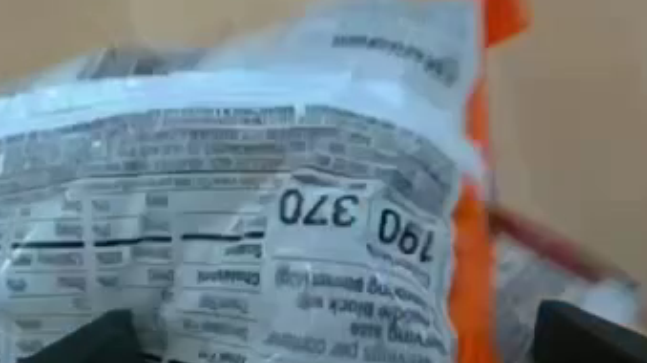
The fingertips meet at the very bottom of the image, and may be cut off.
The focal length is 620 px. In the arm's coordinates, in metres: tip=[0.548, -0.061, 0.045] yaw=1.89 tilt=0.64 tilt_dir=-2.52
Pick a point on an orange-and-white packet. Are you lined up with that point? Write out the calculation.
Orange-and-white packet: pixel (218, 258)
Spot straight below the gripper: (331, 343)
Error right in the image ≈ -0.015 m
Error up in the image ≈ 0.011 m
Image right, in the arm's axes = (cos(yaw), sin(yaw)) = (cos(1.89), sin(1.89)) = (-0.314, 0.949)
Image up, in the arm's axes = (-sin(yaw), cos(yaw)) = (-0.949, -0.314)
Move = error right × image right + error up × image up = -0.015 × (-0.314, 0.949) + 0.011 × (-0.949, -0.314) = (-0.006, -0.018) m
Goal = tip + move = (0.548, -0.061) + (-0.006, -0.018) = (0.542, -0.079) m
Length of the move = √((-0.006)² + (-0.018)²) = 0.019 m
Lined up (within 0.02 m)? 0.019 < 0.02, so yes
